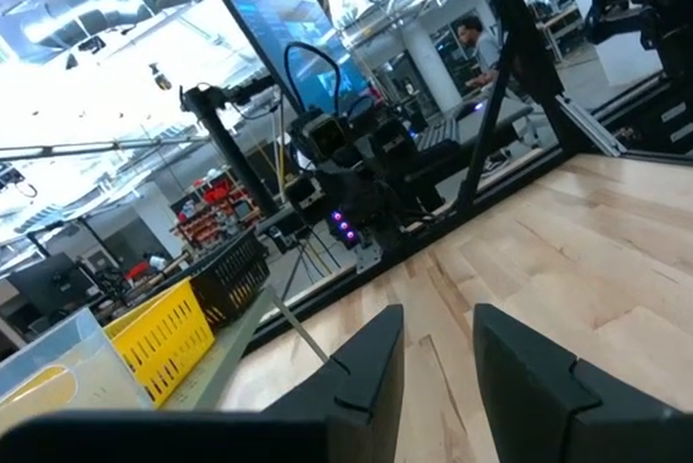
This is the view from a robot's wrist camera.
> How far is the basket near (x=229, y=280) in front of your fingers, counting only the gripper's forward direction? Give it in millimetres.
Around 267mm to go.
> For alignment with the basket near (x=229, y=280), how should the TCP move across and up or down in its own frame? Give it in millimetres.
It's 170mm left and 113mm down.
